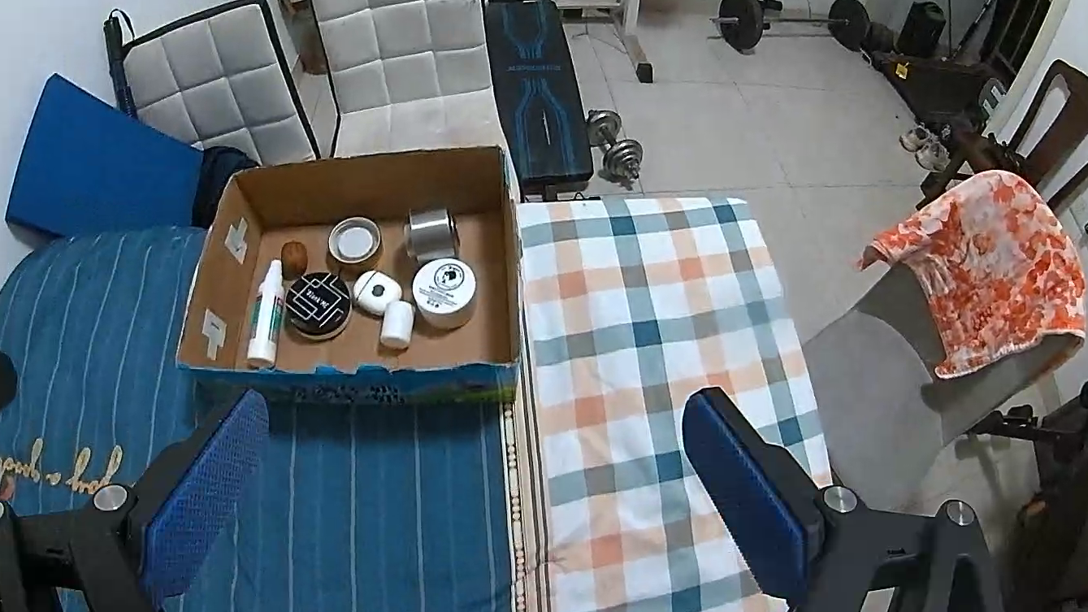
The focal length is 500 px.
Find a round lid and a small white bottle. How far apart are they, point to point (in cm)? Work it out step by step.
Round lid: pixel (353, 239), depth ≈ 57.3 cm
Small white bottle: pixel (397, 323), depth ≈ 50.7 cm
Offset in the image plane ≈ 10.6 cm
Depth offset = 57.3 - 50.7 = 6.6 cm
Distance = sqrt(offset in the image plane^2 + depth offset^2) = sqrt(10.6^2 + 6.6^2) = 12.5 cm
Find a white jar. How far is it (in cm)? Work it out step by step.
Position in the image: (444, 294)
Opposite edges: (415, 302), (474, 273)
Apparent size = sqrt((474 - 415)^2 + (302 - 273)^2) = 66 px
Actual size ≈ 6.6 cm
Distance from the camera = focal length * actual size / apparent size = 500 * 6.6 / 66 = 50.0 cm
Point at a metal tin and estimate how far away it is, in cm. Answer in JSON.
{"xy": [431, 232], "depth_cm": 51.9}
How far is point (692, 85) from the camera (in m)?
1.80
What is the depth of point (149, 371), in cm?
50.8
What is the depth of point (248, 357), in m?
0.49
